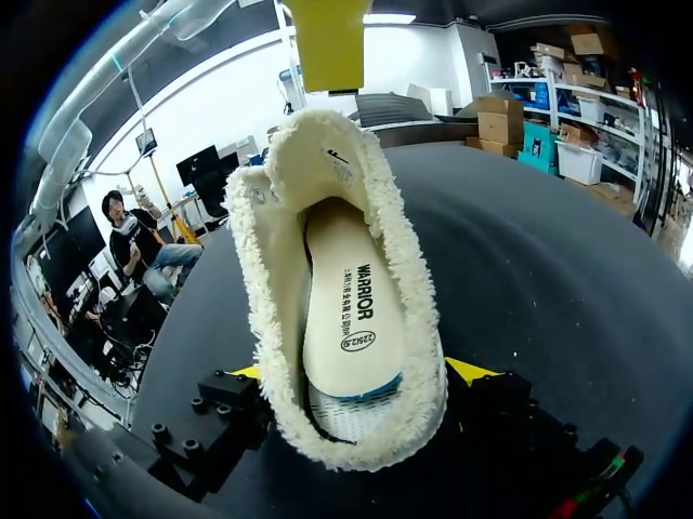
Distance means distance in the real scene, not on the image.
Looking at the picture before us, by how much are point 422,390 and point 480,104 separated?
208.1 centimetres

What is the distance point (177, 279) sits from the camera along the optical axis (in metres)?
1.629

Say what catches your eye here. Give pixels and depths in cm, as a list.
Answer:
- cream insole [349,314]: 10.1 cm
- shoe [325,216]: 14.6 cm

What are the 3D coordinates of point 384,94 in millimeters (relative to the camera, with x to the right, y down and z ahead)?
(278, -2147, 2059)

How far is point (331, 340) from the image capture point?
9.4 centimetres

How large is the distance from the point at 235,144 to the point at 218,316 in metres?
3.349

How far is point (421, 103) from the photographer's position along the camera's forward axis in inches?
85.78

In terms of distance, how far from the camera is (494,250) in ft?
0.563

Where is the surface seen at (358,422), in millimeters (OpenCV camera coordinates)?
(-1, 51, 67)

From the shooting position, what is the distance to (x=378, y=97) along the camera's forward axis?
205.6 centimetres

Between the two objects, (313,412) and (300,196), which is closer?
(313,412)

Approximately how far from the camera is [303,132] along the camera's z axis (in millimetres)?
83

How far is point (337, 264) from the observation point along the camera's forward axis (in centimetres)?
12.3

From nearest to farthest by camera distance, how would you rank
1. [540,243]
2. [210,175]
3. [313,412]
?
1. [313,412]
2. [540,243]
3. [210,175]

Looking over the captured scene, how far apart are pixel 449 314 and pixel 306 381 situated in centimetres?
9.3

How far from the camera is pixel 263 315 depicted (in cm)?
7.7

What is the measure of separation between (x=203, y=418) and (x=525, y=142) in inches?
68.20

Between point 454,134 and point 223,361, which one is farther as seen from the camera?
point 454,134
